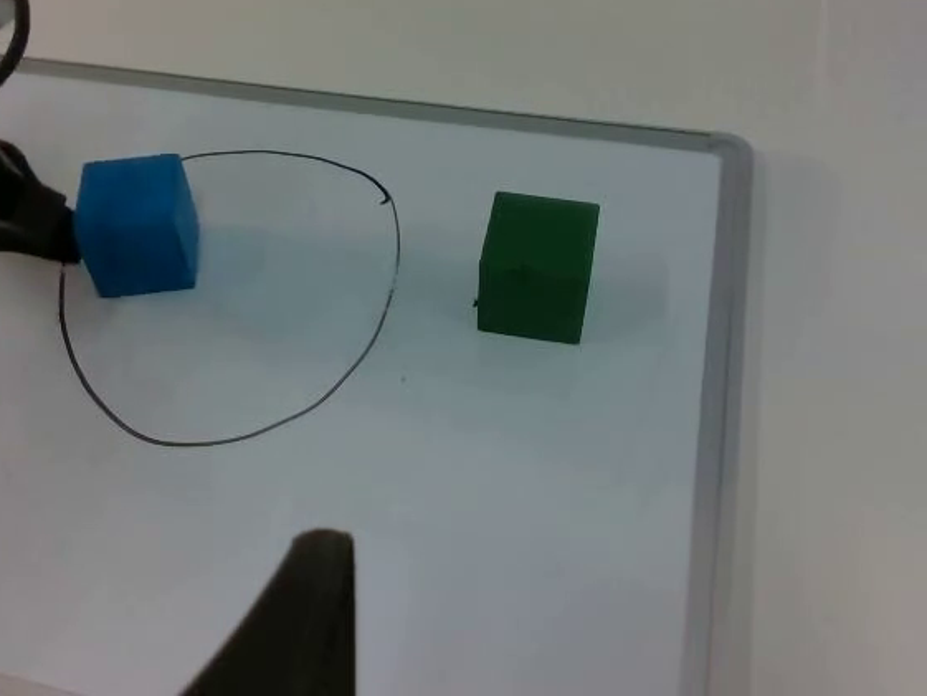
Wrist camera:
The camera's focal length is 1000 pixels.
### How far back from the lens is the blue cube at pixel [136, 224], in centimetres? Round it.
It's 48 centimetres away.

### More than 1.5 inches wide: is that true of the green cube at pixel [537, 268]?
Yes

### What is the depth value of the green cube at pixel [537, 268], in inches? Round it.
Maybe 18 inches.

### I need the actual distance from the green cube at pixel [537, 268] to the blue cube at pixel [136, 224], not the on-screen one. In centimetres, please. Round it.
It's about 19 centimetres.

